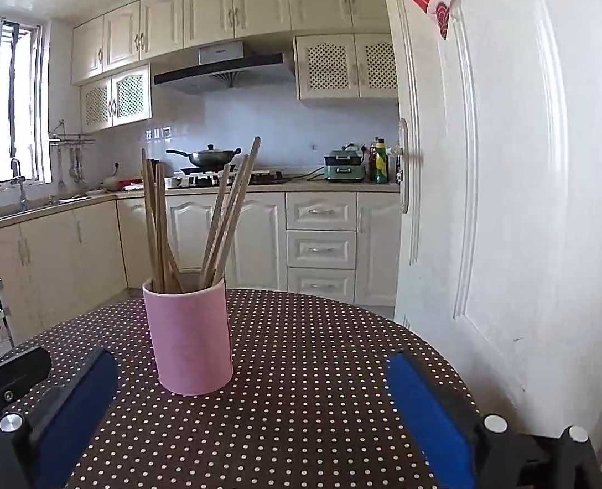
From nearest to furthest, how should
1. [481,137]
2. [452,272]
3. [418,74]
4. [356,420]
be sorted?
[356,420]
[481,137]
[452,272]
[418,74]

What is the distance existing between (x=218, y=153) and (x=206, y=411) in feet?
6.253

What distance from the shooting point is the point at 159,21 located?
1.711 m

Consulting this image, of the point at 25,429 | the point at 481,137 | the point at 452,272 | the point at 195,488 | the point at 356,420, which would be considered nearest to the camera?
the point at 25,429

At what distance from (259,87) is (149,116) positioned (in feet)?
2.462

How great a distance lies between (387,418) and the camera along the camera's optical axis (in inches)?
9.52

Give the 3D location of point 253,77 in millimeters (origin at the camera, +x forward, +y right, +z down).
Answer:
(1866, -260, -1009)

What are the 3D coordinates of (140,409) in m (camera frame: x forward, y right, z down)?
(0.238, -0.130, 0.139)

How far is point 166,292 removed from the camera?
0.286 m

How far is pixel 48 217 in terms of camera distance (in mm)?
1348

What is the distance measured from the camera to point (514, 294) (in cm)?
34.3

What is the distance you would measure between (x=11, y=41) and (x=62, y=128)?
800 millimetres

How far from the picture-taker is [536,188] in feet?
0.966

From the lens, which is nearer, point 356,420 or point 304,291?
point 356,420

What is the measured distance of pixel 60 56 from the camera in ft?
5.626

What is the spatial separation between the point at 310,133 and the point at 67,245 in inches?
61.71

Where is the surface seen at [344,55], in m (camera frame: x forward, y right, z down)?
(1.711, 0.275, -1.062)

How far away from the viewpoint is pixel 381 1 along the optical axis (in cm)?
151.9

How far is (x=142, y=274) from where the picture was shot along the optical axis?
1.997 metres

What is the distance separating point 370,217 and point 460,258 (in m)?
1.184

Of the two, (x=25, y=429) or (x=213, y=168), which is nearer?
(x=25, y=429)

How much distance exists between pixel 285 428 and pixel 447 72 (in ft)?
1.864

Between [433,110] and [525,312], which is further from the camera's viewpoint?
[433,110]
